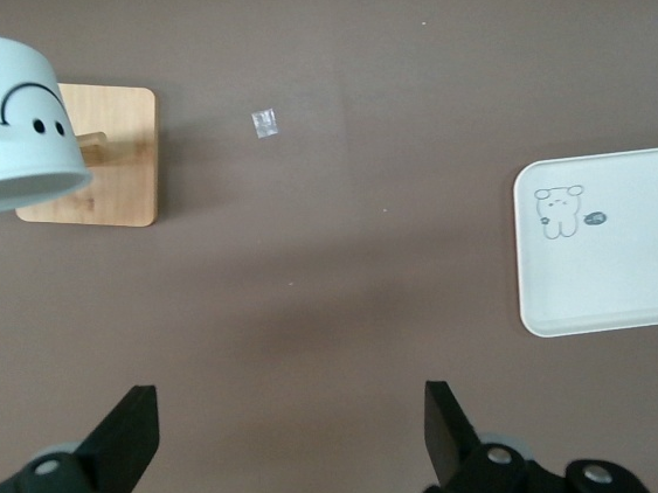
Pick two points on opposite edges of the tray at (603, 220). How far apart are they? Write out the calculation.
True span: about 21.8 cm
Edges: (598, 156), (617, 328)
Span in pixels = sqrt((617 - 598)^2 + (328 - 156)^2) = 173 px
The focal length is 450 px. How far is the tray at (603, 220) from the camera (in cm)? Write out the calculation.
Distance = focal length * true span / span in pixels = 450 * 21.8 / 173 = 56.7 cm
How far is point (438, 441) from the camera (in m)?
0.13
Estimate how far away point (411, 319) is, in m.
0.56
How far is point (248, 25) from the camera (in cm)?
51.2
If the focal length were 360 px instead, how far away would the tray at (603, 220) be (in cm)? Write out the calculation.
Distance = focal length * true span / span in pixels = 360 * 21.8 / 173 = 45.4 cm
